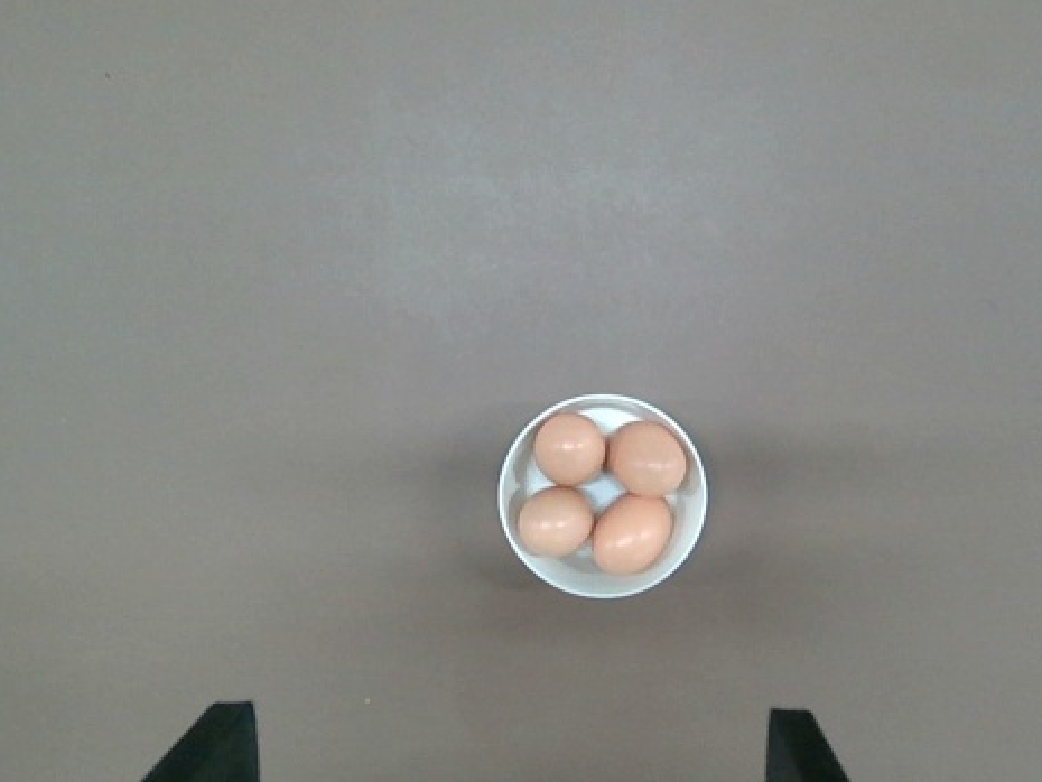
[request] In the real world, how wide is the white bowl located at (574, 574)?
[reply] roughly 12.0 centimeters
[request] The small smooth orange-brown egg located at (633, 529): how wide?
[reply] roughly 4.4 centimeters
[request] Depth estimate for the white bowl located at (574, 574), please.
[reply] roughly 50.7 centimeters
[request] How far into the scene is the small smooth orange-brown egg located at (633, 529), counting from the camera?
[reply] roughly 49.6 centimeters
